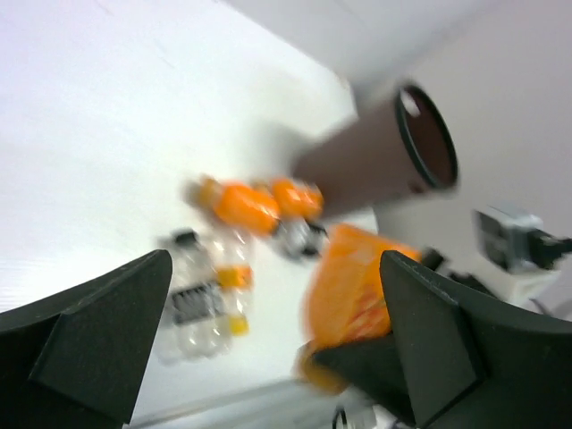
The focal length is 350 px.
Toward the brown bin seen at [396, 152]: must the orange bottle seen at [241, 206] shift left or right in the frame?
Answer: right
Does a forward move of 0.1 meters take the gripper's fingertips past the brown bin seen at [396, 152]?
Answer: Nope
